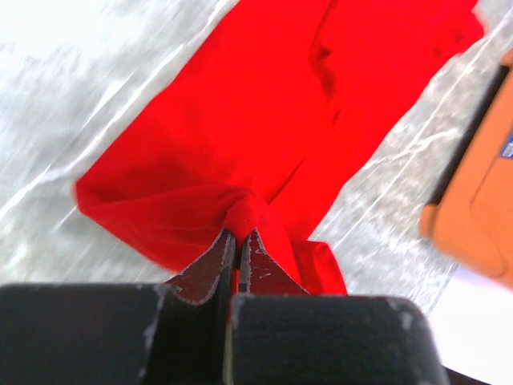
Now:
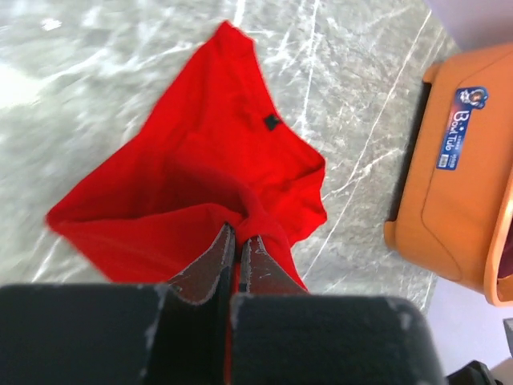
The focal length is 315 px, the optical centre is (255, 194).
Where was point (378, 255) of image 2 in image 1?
[409, 239]
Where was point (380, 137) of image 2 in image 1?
[445, 113]
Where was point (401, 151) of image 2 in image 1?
[459, 135]
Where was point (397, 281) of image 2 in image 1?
[417, 271]
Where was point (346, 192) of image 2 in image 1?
[400, 162]
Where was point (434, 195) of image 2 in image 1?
[491, 184]
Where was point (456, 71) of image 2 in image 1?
out of view
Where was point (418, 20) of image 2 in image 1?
out of view
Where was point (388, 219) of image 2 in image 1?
[428, 203]
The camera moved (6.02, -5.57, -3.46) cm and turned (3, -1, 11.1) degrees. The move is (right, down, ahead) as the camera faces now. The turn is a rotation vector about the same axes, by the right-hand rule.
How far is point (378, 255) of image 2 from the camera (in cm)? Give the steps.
Same point in image 1: (409, 239)
Lens distortion: small
Without the rotation = (409, 239) rotated by (-3, 1, -11.1) degrees = (424, 225)
Disparity in x = 424 - 378 = 46 px
Pixels from centre = 424 - 255 = 169 px
Depth = (focal length * move right - pixels from centre * move ahead) / disparity = (315 * 6.02 - 169 * (-3.46)) / 46 = (1896.3 - (-584.74)) / 46 = 2481.04 / 46 = 53.9 cm
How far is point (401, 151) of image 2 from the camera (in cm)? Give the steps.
Same point in image 1: (459, 135)
Lens distortion: small
Without the rotation = (459, 135) rotated by (-3, 1, -11.1) degrees = (451, 113)
Disparity in x = 451 - 401 = 50 px
Pixels from centre = 451 - 255 = 196 px
Depth = (focal length * move right - pixels from centre * move ahead) / disparity = (315 * 6.02 - 196 * (-3.46)) / 50 = (1896.3 - (-678.16)) / 50 = 2574.46 / 50 = 51.5 cm
